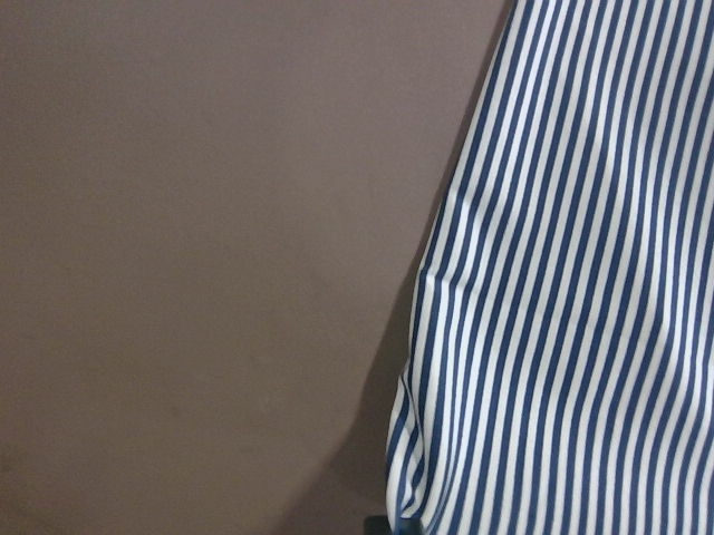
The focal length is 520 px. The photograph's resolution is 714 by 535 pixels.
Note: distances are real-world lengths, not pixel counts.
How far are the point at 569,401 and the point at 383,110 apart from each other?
137 millimetres

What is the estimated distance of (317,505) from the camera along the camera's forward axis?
199 millimetres

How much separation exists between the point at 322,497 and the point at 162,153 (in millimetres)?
148

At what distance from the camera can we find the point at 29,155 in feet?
0.668

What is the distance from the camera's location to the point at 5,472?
0.642 ft

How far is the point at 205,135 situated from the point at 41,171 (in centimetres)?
6.6

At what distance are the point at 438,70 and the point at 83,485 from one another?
213mm

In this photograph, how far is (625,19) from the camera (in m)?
0.214

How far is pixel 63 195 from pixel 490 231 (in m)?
0.169

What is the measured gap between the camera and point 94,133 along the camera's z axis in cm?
20.5

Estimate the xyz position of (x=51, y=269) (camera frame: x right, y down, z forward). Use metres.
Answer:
(-0.119, -0.001, 0.201)

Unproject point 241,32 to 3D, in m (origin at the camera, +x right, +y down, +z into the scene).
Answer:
(-0.047, -0.096, 0.209)

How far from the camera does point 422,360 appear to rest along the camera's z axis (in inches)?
7.64

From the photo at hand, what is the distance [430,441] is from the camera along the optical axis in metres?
0.187

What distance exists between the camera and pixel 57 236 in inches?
7.95

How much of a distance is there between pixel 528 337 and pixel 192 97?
164mm

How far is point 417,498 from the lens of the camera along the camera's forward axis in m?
0.185

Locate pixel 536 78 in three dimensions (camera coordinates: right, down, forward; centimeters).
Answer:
(7.3, -7.8, 21.1)
